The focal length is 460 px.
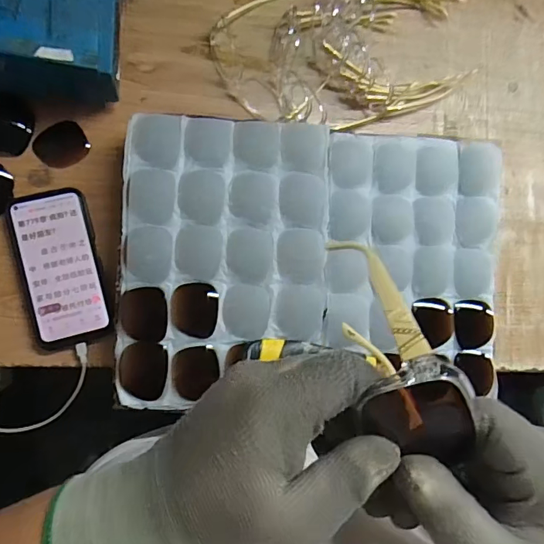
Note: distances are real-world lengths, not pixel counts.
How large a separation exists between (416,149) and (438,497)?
16.05 inches

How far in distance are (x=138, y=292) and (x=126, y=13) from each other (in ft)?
1.059

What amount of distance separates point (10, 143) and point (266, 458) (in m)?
0.497

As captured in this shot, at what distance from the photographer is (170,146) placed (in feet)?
1.548

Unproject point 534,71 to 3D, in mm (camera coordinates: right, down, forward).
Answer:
(363, -276, 627)

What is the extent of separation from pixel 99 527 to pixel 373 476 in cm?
11.6

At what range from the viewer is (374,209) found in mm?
504

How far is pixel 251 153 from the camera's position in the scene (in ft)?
1.596

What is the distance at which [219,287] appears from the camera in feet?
1.543

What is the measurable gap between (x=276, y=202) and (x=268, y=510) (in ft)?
1.147

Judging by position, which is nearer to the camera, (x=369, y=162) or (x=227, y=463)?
(x=227, y=463)

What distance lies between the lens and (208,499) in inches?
6.95

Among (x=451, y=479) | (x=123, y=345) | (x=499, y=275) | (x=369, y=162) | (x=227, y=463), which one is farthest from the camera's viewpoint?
(x=499, y=275)

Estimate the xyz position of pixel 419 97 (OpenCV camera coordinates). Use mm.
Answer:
(187, -222, 578)

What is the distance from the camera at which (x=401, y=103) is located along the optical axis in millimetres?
563

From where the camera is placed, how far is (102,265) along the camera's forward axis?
513 mm

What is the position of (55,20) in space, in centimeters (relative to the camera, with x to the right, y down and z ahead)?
(-19.9, -23.2, 42.0)

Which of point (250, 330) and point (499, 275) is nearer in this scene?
point (250, 330)

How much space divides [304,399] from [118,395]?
0.309 m

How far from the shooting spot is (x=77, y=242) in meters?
0.496

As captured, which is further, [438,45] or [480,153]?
[438,45]

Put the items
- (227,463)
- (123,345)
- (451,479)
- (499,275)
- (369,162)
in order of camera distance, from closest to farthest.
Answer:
(227,463) < (451,479) < (123,345) < (369,162) < (499,275)

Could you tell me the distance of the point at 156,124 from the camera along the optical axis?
18.50 inches
